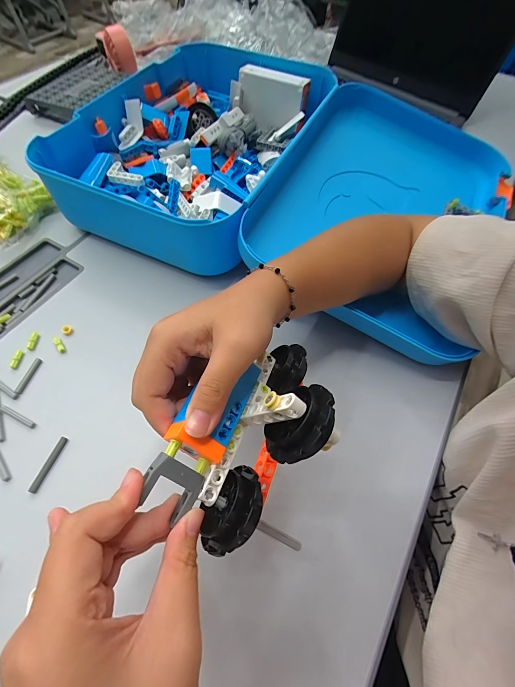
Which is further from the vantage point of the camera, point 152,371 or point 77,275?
point 77,275

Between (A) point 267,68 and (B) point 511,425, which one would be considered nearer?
(B) point 511,425

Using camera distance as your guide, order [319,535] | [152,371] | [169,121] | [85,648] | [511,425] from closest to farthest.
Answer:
[85,648] → [152,371] → [511,425] → [319,535] → [169,121]

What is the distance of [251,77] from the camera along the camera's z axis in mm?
492

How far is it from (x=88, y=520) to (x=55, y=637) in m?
0.037

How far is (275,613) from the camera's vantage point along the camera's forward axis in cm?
23.4

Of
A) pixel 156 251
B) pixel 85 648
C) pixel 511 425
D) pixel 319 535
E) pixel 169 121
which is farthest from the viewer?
pixel 169 121

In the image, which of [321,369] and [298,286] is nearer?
[298,286]

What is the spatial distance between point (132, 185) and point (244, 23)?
56.5 centimetres

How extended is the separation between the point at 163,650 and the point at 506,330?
0.309m

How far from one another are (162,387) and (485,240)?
10.95 inches

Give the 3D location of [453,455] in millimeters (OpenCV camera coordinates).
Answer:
(171, 99, 277)

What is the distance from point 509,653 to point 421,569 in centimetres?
15.0

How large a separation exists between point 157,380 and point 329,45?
0.919 metres

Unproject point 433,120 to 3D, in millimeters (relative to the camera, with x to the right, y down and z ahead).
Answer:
(264, -334, 485)

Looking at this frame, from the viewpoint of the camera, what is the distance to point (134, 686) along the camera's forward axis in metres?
0.111

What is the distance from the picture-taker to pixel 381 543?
0.258 m

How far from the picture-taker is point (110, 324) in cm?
35.7

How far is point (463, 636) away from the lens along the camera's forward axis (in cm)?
21.6

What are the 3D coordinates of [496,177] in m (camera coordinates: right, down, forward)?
(0.348, -0.241, 0.471)

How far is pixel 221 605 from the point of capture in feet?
0.763

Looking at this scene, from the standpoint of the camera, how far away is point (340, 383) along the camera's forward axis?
1.116ft

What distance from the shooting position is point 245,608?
23.4 centimetres
